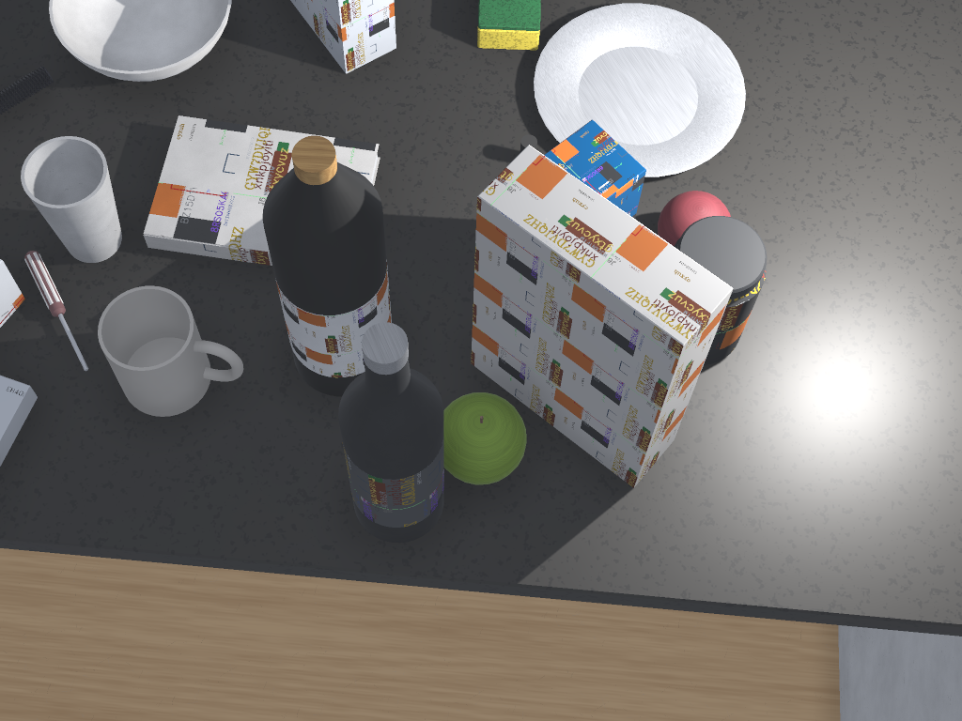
Prompt: What's the camera depth reading for the point at (x=17, y=300)?
[1] 0.58m [2] 0.27m [3] 0.13m [4] 1.24m
Response: [4] 1.24m

Prompt: need distance the bottle at (x=327, y=263) to the plate at (x=643, y=84)
[1] 0.49m [2] 0.25m
Response: [1] 0.49m

Prompt: Estimate how far from the lens the cup at (x=69, y=182) is.
[1] 2.59m [2] 11.28m [3] 1.24m [4] 5.41m
Response: [3] 1.24m

Prompt: Along the viewing direction, how far away is the plate at (x=643, y=84)?
[1] 5.94m [2] 1.37m [3] 12.39m [4] 2.85m
Response: [2] 1.37m

Prompt: Determine whether the bottle at (x=327, y=263) is positioned farther from the camera than the mug at (x=153, y=341).
[1] Yes [2] No
Response: [2] No

Prompt: What's the depth of the point at (x=247, y=85) in this frame?
[1] 2.42m [2] 1.36m
Response: [2] 1.36m

Prompt: What's the 3D distance the mug at (x=153, y=341) to the cup at (x=69, y=182)?
[1] 0.16m [2] 0.05m [3] 0.09m
Response: [1] 0.16m

